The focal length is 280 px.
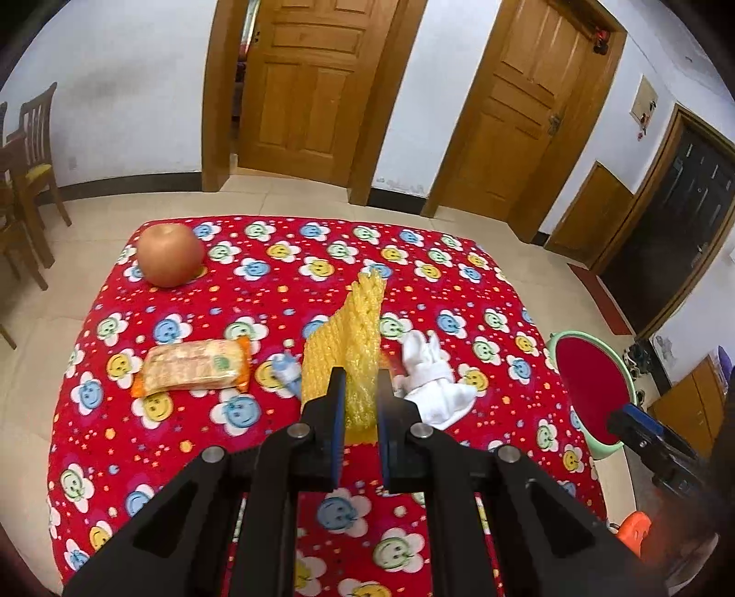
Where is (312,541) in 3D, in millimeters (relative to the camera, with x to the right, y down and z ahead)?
(-35, 160, 138)

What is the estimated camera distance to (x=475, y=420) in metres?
0.230

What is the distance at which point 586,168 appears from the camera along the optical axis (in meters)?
1.384

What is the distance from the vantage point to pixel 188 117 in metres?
1.009

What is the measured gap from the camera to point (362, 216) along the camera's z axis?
1.495 m

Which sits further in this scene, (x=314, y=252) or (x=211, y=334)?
(x=314, y=252)

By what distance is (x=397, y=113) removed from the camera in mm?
1181

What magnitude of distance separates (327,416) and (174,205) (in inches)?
63.97

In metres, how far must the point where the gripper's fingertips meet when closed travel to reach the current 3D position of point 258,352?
0.133

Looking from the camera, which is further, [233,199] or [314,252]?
[233,199]

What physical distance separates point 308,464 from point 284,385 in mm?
160

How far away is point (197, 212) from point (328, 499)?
58.30 inches

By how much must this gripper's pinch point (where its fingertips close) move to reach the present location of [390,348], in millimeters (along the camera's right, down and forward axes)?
(25, 7, 133)

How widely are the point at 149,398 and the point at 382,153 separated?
1.498 metres

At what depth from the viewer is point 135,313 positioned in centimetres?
21.3

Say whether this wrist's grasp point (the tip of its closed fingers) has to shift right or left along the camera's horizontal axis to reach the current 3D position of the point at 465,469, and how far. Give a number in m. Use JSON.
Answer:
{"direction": "right", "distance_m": 0.025}

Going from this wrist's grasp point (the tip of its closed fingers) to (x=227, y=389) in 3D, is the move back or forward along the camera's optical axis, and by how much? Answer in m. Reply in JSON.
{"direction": "forward", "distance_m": 0.068}

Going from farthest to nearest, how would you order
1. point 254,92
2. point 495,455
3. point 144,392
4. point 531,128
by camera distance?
point 531,128, point 254,92, point 144,392, point 495,455

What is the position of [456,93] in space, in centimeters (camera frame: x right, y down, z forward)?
(47.1, -107.6, 109.6)

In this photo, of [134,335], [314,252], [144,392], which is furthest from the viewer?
[314,252]

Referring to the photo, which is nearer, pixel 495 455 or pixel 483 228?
pixel 495 455

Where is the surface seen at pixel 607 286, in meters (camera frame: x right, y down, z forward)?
(2.339, -0.171, 1.971)

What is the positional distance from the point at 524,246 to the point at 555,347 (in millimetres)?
1750

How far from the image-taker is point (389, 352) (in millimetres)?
261

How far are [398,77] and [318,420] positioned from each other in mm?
1485

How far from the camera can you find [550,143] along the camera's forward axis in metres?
1.468

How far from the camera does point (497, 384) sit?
0.262 m
